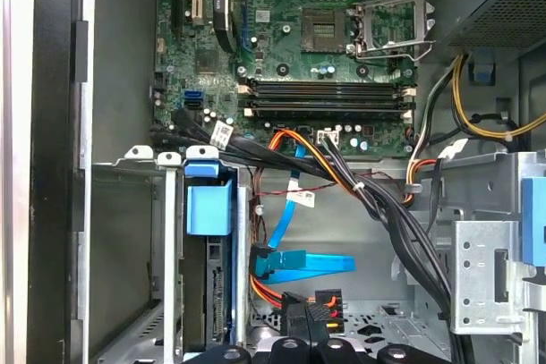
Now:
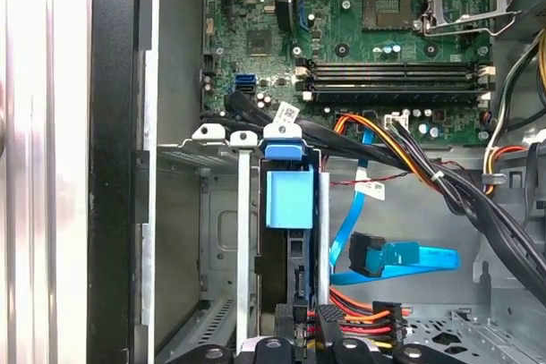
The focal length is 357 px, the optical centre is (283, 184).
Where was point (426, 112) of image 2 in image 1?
[356, 127]
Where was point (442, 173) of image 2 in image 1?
[363, 184]
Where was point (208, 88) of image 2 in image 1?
[158, 103]
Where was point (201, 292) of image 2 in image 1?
[153, 292]
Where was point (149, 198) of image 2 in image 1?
[85, 210]
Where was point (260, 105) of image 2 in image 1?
[207, 119]
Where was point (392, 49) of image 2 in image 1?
[327, 70]
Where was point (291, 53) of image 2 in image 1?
[236, 71]
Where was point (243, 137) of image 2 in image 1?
[168, 157]
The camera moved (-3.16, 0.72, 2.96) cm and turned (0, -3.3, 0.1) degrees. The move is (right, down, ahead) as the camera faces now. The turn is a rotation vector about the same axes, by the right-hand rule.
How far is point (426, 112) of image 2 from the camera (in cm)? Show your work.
Same point in image 1: (356, 127)
Lens distortion: small
With the camera's turn undone = (356, 127) rotated by (0, 3.3, -0.1) degrees = (378, 126)
Disparity in x = 378 − 426 = -48 px
Pixels from centre = 378 − 283 = 95 px
Depth = (focal length × move right − pixels from centre × move ahead) ÷ disparity = (357 × (-3.16) − 95 × 2.96) ÷ (-48) = (-1128.12 − 281.2) ÷ (-48) = -1409.32 ÷ (-48) = 29.4 cm
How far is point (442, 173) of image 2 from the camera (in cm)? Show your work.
Same point in image 1: (363, 184)
Lens distortion: small
With the camera's turn undone = (363, 184) rotated by (0, 3.3, -0.1) degrees = (385, 184)
Disparity in x = 385 − 442 = -57 px
Pixels from centre = 385 − 283 = 102 px
Depth = (focal length × move right − pixels from centre × move ahead) ÷ disparity = (357 × (-3.16) − 102 × 2.96) ÷ (-57) = (-1128.12 − 301.92) ÷ (-57) = -1430.04 ÷ (-57) = 25.1 cm
